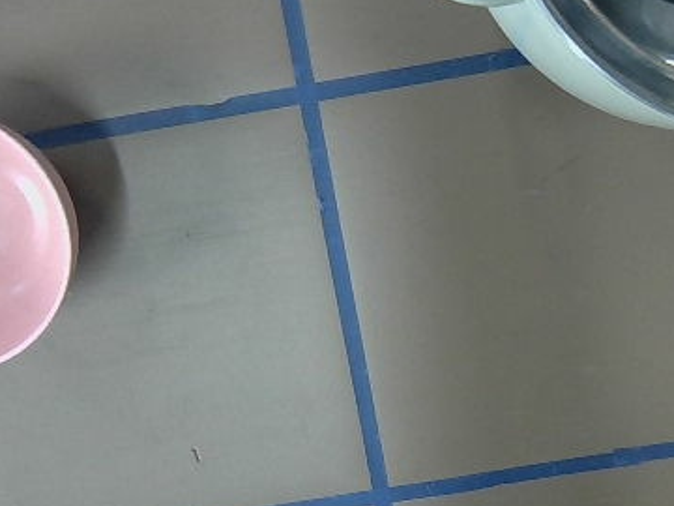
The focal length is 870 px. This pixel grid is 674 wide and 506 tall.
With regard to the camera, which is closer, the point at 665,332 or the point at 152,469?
the point at 665,332

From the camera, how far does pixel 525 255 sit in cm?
47.3

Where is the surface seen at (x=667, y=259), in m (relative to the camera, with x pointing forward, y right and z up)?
(0.469, 0.182, -0.004)

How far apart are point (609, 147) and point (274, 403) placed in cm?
23.7

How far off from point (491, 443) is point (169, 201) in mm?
229

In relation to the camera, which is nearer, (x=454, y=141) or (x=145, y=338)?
(x=454, y=141)

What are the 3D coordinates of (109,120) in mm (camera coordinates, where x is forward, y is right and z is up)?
(470, -121, 71)

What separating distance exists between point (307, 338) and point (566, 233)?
15.6cm

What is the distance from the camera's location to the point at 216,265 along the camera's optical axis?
0.486 m

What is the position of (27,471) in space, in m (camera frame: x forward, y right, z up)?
(0.525, -0.181, -0.127)

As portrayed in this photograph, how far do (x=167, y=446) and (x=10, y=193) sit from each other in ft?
0.553

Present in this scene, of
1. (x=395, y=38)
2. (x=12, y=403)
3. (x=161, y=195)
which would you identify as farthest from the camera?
(x=12, y=403)

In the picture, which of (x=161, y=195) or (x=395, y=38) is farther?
(x=161, y=195)

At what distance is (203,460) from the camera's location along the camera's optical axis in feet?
1.695

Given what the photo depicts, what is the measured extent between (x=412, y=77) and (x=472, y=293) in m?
0.124

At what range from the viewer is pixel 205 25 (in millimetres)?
454

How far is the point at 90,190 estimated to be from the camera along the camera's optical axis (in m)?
0.480

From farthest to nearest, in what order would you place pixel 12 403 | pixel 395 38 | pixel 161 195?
pixel 12 403, pixel 161 195, pixel 395 38

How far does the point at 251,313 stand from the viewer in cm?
49.2

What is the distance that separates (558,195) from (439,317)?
9.5 centimetres

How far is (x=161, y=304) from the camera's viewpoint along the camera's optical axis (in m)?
0.494

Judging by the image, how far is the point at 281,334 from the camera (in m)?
0.494

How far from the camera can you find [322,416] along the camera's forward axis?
1.657 feet
